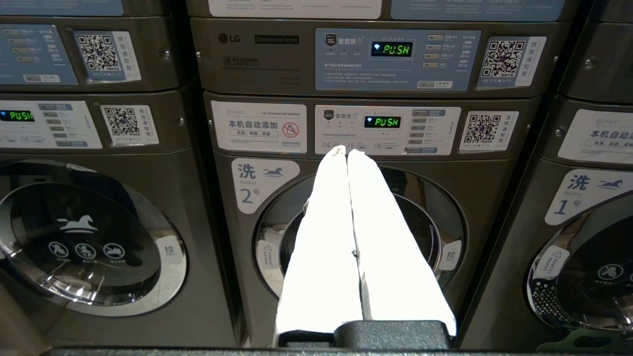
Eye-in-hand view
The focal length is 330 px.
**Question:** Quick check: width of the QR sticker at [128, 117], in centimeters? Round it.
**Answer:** 9 centimeters

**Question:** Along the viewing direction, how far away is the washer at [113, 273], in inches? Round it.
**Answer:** 36 inches

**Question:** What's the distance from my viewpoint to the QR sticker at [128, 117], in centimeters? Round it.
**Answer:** 65 centimeters

